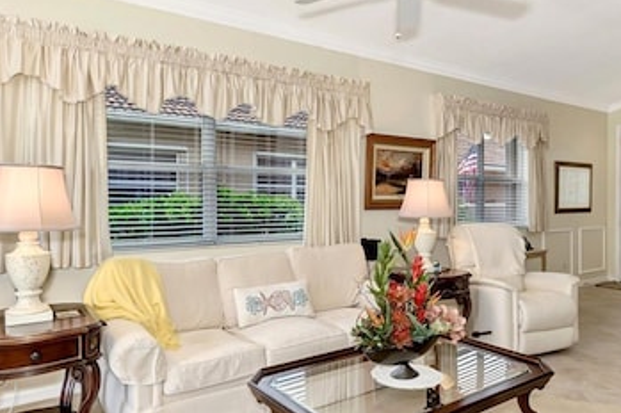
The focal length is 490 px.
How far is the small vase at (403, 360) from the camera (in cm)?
217.0
